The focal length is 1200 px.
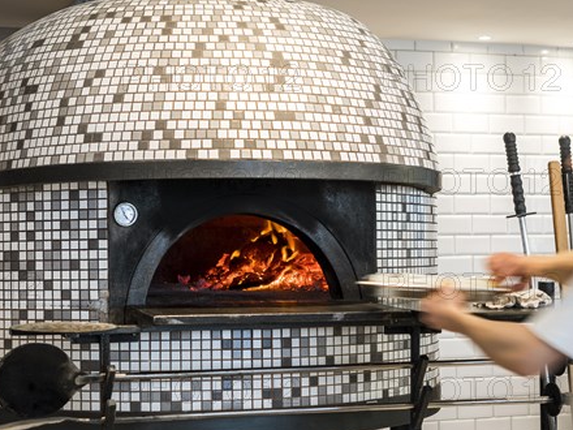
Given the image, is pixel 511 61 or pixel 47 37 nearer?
pixel 47 37

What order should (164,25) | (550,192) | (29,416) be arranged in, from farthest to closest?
(550,192), (164,25), (29,416)

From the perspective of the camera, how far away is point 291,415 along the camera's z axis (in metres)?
3.04

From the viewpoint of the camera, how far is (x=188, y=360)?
3.00 meters

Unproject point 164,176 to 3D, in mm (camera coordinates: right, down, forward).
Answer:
(-299, -94, 2930)

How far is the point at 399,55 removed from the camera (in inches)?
194

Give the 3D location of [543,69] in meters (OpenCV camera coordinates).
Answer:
(1.09, -0.61, 5.09)

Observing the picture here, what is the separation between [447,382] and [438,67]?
129cm

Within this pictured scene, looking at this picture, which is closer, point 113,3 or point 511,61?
point 113,3

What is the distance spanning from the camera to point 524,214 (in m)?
4.03

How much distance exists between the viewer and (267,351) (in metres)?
3.05

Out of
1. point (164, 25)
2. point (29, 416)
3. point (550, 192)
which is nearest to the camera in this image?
point (29, 416)

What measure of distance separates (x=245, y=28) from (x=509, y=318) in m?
1.04

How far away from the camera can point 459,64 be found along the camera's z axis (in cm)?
498

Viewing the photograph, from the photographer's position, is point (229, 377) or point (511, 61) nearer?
point (229, 377)

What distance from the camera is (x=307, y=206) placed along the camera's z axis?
317 centimetres

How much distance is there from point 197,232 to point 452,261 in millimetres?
1874

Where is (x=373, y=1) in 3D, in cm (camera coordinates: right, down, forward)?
(30, -74, 420)

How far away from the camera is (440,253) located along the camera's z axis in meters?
4.96

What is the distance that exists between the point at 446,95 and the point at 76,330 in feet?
8.56

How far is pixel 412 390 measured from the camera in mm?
3012

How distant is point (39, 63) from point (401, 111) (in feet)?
3.29

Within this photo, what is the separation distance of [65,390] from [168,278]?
68 cm
